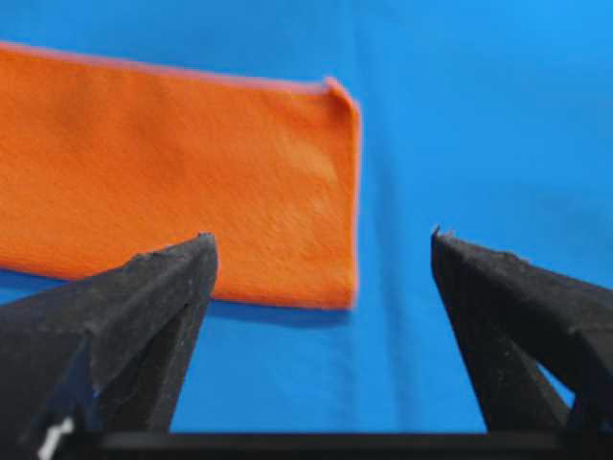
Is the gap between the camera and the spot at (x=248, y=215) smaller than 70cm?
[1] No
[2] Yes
2
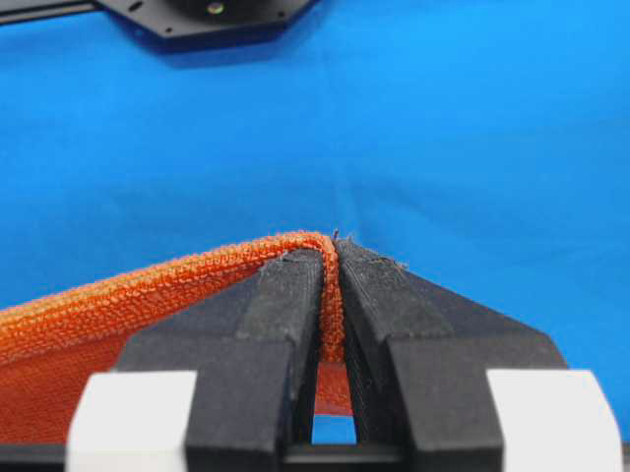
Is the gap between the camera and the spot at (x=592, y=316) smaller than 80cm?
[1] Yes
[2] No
1
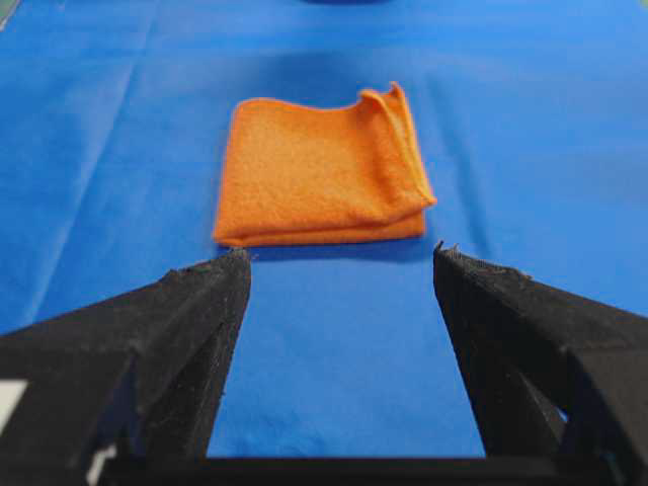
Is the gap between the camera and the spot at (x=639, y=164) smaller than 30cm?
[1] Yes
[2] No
2
